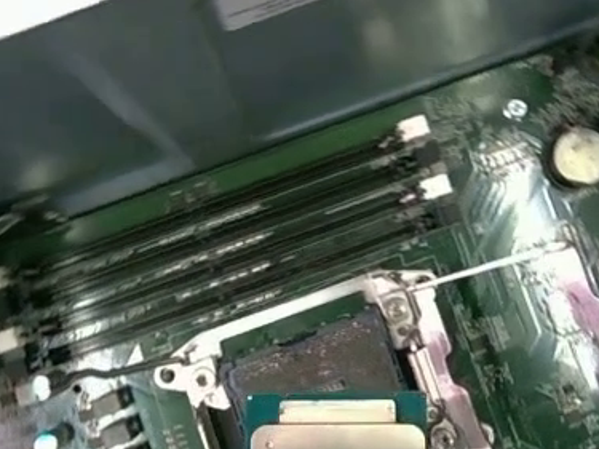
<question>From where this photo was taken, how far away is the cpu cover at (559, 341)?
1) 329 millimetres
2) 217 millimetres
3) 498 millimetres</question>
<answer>2</answer>
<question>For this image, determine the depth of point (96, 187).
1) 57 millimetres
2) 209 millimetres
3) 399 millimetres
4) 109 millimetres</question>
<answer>2</answer>
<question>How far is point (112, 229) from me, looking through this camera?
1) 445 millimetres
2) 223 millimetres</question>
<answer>2</answer>
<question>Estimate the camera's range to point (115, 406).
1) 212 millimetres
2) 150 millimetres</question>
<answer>1</answer>
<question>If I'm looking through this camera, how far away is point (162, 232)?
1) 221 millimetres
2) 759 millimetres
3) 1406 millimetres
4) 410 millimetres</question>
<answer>1</answer>
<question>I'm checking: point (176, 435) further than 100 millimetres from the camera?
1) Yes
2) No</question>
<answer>1</answer>
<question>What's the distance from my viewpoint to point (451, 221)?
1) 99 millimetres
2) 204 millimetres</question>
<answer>2</answer>
